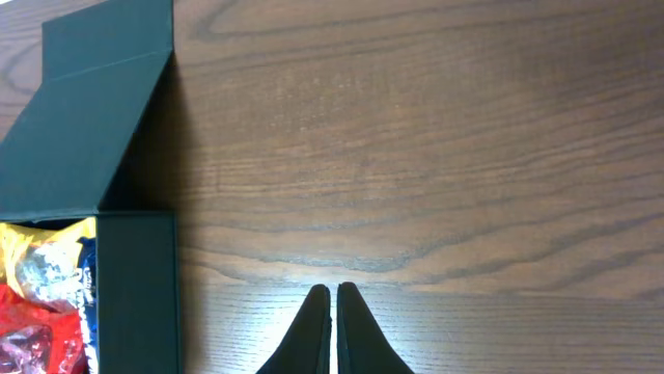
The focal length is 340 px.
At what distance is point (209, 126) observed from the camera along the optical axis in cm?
32.3

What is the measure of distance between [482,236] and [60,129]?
0.40 m

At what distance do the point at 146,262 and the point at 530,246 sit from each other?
30.7 cm

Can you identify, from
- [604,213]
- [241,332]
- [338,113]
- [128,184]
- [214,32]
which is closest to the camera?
[604,213]

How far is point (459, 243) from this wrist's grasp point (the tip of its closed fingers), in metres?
0.18

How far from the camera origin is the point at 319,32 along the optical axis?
290 mm

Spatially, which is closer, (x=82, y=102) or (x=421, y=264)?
(x=421, y=264)

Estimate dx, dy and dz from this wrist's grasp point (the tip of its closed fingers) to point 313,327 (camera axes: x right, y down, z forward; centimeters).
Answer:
(-0.3, -0.6, -2.7)

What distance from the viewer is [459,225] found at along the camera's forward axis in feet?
0.81

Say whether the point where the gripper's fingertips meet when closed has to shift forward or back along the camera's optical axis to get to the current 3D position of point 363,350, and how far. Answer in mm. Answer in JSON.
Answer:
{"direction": "back", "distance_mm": 36}

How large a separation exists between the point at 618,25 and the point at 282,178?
0.860 feet

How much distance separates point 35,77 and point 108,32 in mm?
131

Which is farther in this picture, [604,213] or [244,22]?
[244,22]

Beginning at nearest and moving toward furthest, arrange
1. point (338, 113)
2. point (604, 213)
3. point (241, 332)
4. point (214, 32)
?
point (604, 213) → point (338, 113) → point (241, 332) → point (214, 32)

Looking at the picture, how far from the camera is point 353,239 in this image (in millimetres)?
271

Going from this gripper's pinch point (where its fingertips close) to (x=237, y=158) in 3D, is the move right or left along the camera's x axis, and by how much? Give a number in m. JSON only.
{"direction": "left", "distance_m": 0.085}

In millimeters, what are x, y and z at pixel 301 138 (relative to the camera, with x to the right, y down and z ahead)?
(-24, -40, 291)

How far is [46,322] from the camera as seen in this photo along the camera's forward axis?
0.967ft

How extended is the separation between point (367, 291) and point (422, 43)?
19.9 centimetres

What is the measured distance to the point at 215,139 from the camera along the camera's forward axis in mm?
320

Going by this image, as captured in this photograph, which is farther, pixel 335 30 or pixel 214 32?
pixel 214 32

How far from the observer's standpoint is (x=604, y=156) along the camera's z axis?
0.22 m

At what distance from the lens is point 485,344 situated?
237 mm

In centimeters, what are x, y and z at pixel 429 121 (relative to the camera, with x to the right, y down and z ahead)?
(7.6, -4.9, 25.6)

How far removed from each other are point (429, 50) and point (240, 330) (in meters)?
0.29

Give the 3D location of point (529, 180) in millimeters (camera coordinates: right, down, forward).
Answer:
(139, -4, 232)

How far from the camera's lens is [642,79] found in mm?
214
